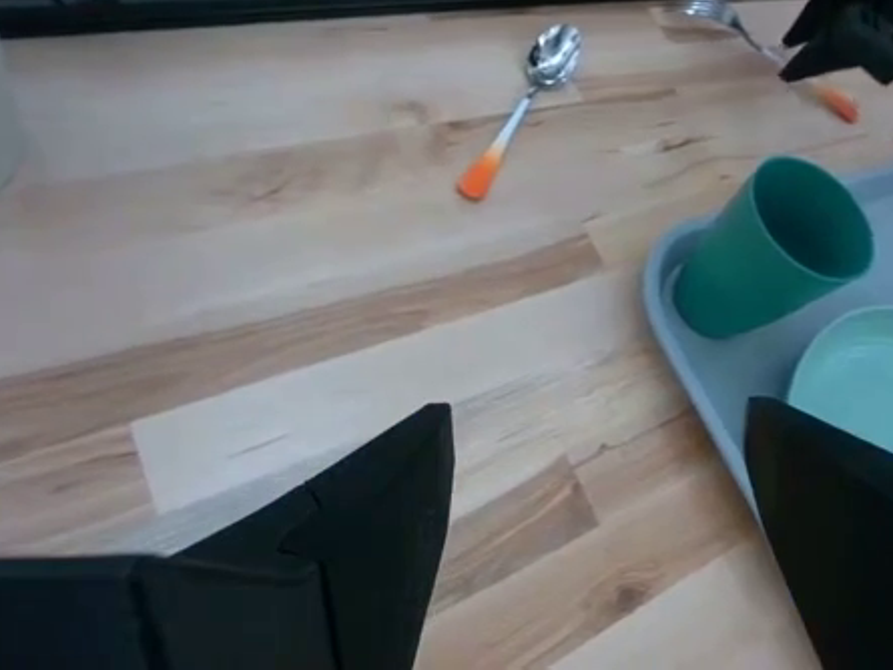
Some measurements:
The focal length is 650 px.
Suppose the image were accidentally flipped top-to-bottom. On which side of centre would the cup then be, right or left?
right
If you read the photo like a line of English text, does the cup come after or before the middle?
after
